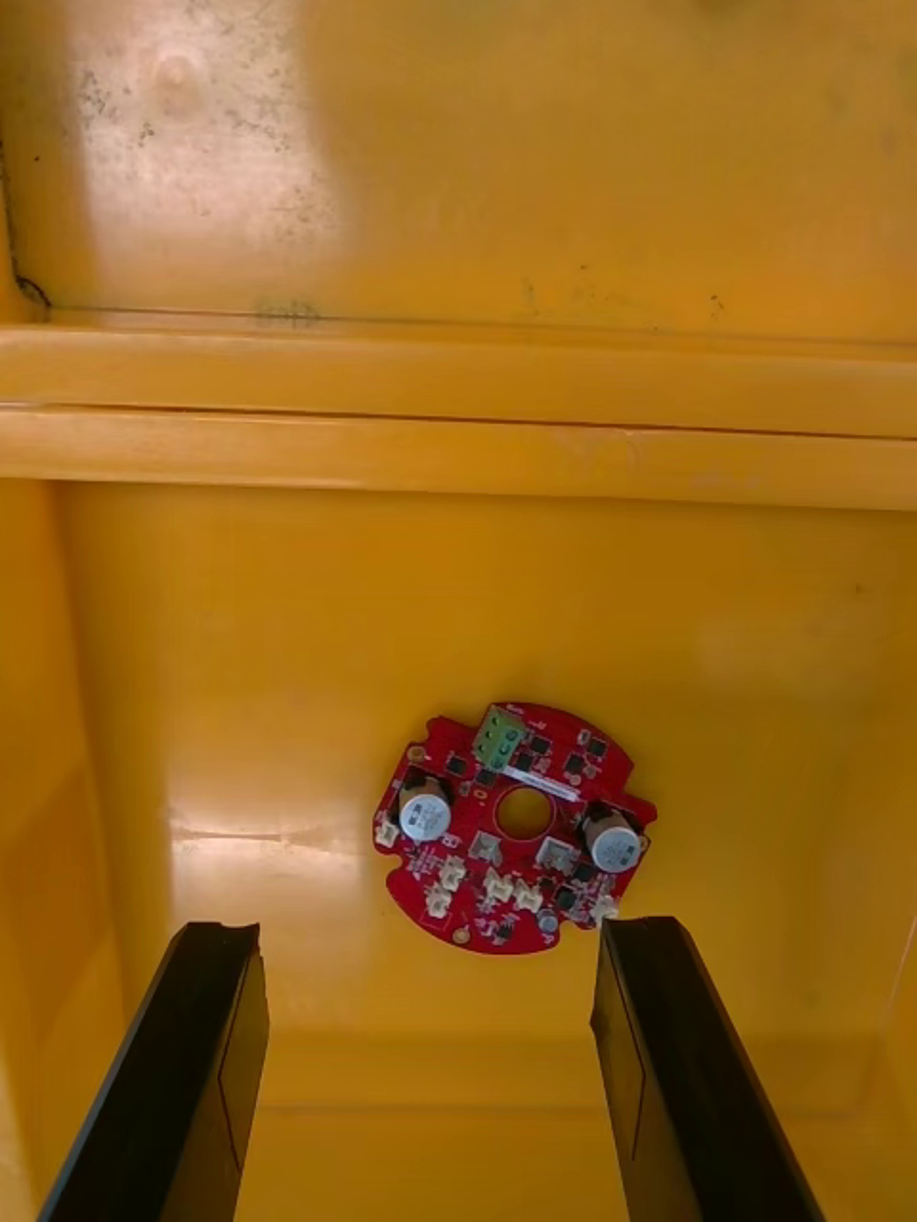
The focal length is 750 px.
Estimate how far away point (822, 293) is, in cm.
20.7
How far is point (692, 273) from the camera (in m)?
0.206
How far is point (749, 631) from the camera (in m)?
0.240
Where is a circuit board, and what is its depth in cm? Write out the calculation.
Pixel: (512, 827)
Endpoints: (454, 943), (569, 714)
Apparent size = √((569 - 454)² + (943 - 714)²) = 256 px
True size ≈ 9.1 cm
Depth = focal length × true size / apparent size = 750 × 9.1 / 256 = 26.7 cm
